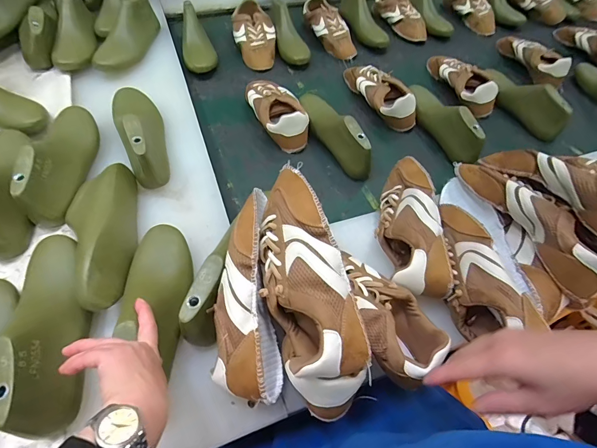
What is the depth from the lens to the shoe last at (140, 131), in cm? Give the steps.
Edges: (124, 87), (164, 185)
Actual span across the line of sight: about 19.4 cm
Span in the image = sqrt((164 - 124)^2 + (185 - 87)^2) = 106 px
Focal length: about 340 px
Distance from the camera = focal length * actual span / span in the image = 340 * 19.4 / 106 = 62.2 cm
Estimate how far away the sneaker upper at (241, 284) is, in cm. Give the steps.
Edges: (253, 189), (252, 406)
Actual span across the line of sight: about 25.8 cm
Span in the image = sqrt((253 - 252)^2 + (406 - 189)^2) = 217 px
Distance from the camera = focal length * actual span / span in the image = 340 * 25.8 / 217 = 40.4 cm
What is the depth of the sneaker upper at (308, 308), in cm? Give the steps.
Edges: (274, 183), (345, 413)
Actual span across the line of sight: about 27.0 cm
Span in the image = sqrt((345 - 274)^2 + (413 - 183)^2) = 241 px
Distance from the camera = focal length * actual span / span in the image = 340 * 27.0 / 241 = 38.1 cm
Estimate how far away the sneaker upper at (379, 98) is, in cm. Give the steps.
Edges: (350, 67), (412, 127)
Actual span across the line of sight: about 21.2 cm
Span in the image = sqrt((412 - 350)^2 + (127 - 67)^2) = 86 px
Distance from the camera = focal length * actual span / span in the image = 340 * 21.2 / 86 = 83.8 cm
